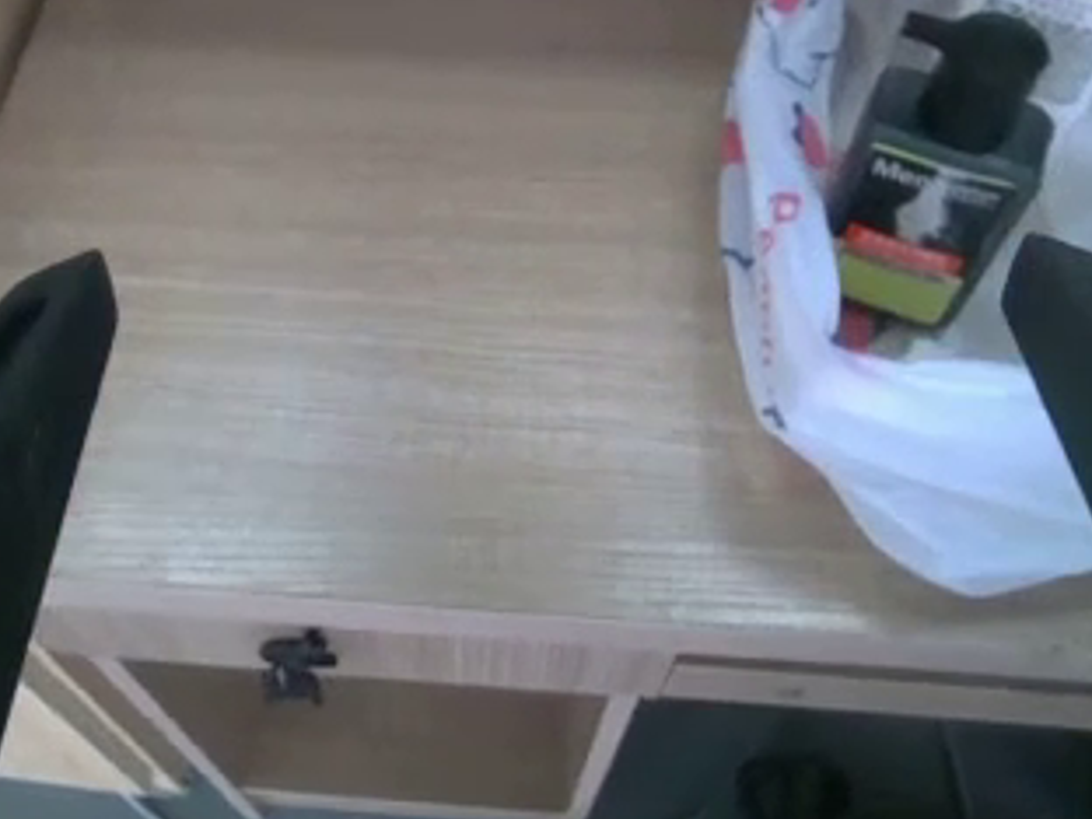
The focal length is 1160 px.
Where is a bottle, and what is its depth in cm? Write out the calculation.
Position in the image: (943, 166)
Endpoints: (858, 124), (1027, 202)
Apparent span = sqrt((1027 - 858)^2 + (202 - 124)^2) = 186 px
True span: about 6.4 cm
Depth = focal length * true span / apparent span = 1160 * 6.4 / 186 = 39.9 cm
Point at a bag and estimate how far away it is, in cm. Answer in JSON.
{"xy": [925, 435], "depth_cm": 36.2}
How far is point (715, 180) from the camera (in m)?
0.519
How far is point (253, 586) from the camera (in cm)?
41.5
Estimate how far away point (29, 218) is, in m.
0.505
